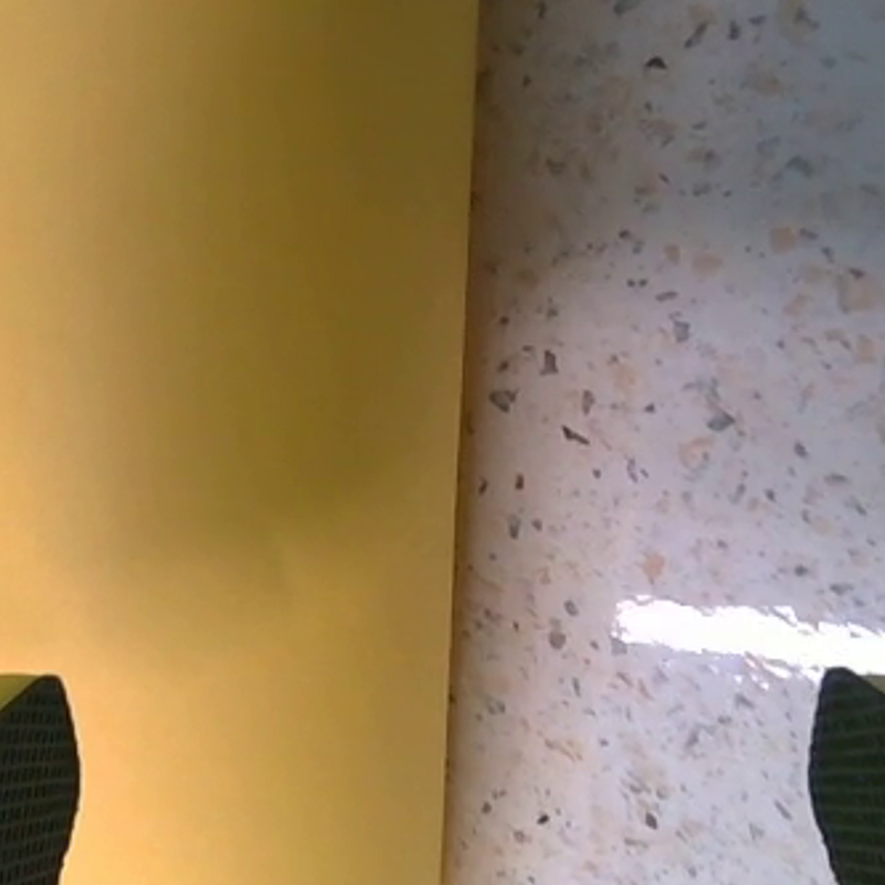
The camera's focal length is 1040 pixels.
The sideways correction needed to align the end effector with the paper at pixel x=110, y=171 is 32 millimetres to the left.
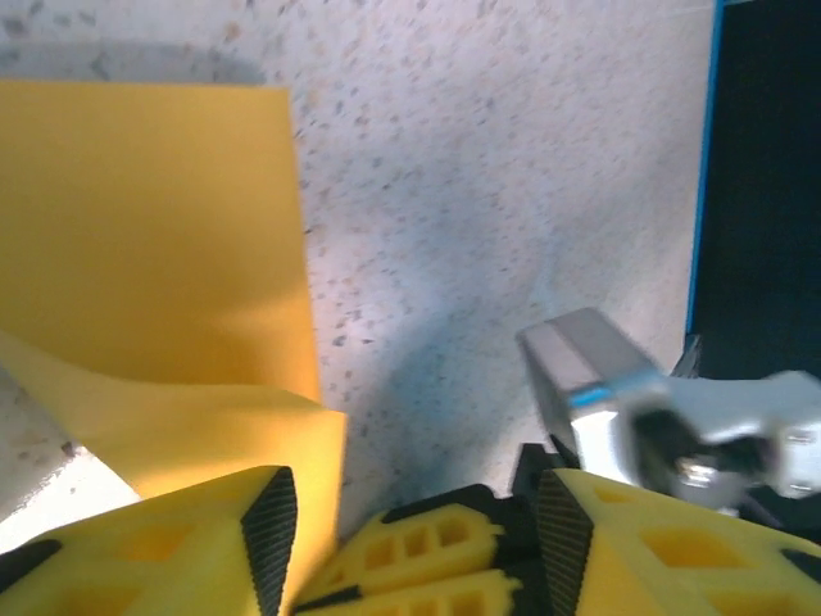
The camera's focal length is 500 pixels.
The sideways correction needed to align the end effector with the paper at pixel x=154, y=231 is 55 millimetres to the left.
